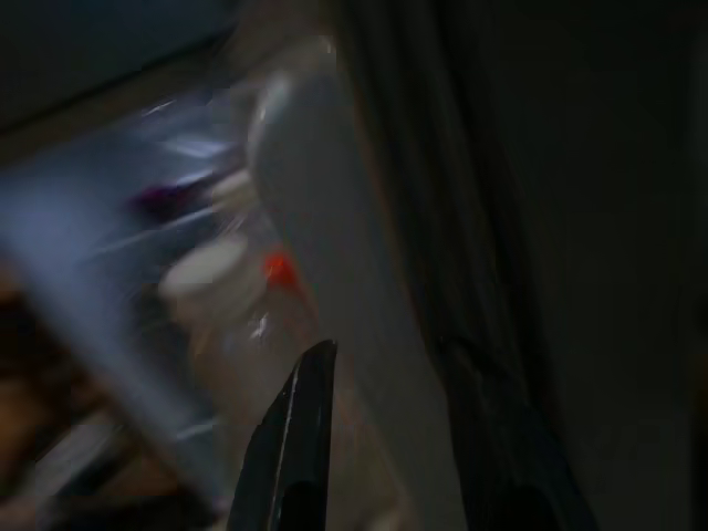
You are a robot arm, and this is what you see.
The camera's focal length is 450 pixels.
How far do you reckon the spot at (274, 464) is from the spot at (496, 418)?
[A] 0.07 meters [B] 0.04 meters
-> [B] 0.04 meters
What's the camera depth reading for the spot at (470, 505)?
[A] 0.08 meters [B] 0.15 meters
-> [A] 0.08 meters
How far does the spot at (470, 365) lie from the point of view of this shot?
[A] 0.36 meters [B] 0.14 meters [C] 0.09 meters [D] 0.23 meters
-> [C] 0.09 meters
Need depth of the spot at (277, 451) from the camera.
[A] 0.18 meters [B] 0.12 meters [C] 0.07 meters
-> [C] 0.07 meters
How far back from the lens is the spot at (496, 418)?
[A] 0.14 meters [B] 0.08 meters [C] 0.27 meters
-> [B] 0.08 meters
